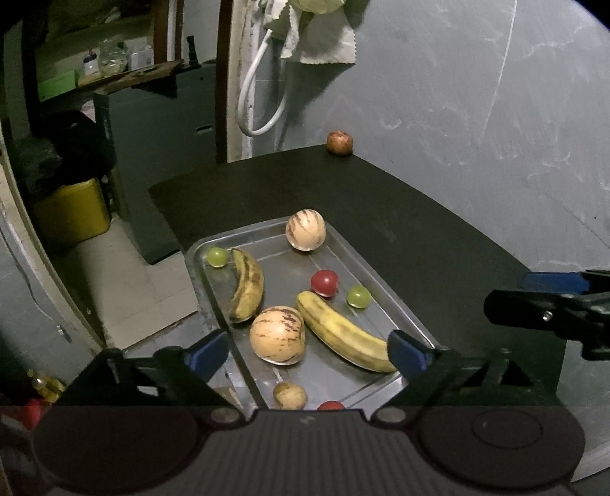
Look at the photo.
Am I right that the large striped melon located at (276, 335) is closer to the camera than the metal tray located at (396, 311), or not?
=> yes
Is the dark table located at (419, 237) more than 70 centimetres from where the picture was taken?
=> no
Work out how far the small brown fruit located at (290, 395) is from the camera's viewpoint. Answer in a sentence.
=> The small brown fruit located at (290, 395) has a depth from the camera of 21.2 centimetres.
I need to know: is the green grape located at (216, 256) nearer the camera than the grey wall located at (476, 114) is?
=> yes
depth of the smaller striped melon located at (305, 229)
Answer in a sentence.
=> Seen from the camera, the smaller striped melon located at (305, 229) lies at a depth of 34.7 centimetres.
